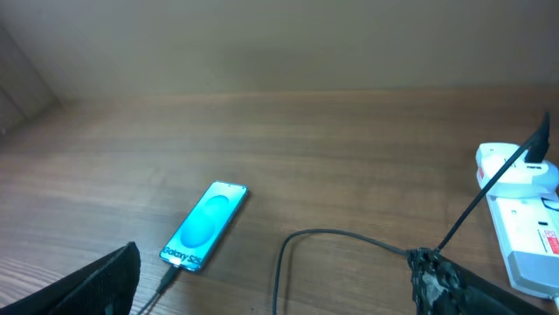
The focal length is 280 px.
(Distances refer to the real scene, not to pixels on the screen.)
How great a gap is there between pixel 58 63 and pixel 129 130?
0.417m

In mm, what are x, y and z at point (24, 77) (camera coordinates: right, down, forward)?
(-787, -246, 874)

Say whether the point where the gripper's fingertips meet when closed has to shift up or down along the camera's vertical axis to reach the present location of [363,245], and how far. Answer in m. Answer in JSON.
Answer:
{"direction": "down", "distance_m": 0.072}

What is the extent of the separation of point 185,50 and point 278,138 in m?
0.354

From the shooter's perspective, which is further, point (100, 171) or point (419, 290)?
point (100, 171)

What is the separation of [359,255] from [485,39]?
45.8 cm

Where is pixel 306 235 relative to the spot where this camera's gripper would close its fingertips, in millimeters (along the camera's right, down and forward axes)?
(38, 67, 272)

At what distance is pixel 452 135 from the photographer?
460 millimetres

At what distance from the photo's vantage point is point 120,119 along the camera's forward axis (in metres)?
0.738

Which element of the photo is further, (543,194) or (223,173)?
(223,173)

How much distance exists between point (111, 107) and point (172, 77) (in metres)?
0.221

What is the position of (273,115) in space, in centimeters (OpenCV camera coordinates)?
(-0.6, -8.9, 60.9)

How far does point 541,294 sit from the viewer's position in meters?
0.262

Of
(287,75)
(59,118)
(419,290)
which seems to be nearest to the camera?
(419,290)

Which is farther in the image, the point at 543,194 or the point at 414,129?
the point at 414,129

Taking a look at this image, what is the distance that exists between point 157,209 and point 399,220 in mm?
360

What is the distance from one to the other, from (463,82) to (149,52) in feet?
2.392

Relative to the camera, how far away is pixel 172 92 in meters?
0.793

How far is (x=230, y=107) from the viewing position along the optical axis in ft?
2.213

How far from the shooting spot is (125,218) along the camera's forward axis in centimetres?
45.2

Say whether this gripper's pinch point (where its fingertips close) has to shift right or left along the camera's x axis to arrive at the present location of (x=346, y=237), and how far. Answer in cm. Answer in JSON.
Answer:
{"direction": "right", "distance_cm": 8.7}

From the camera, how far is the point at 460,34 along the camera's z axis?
1.659 feet

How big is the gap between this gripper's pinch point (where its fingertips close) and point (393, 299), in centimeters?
25.5

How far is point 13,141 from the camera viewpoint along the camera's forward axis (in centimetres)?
76.5

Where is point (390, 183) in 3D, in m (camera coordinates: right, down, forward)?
(0.164, 0.038, 0.407)

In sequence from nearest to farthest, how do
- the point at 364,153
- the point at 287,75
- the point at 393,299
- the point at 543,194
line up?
1. the point at 393,299
2. the point at 543,194
3. the point at 364,153
4. the point at 287,75

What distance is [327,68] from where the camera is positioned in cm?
62.0
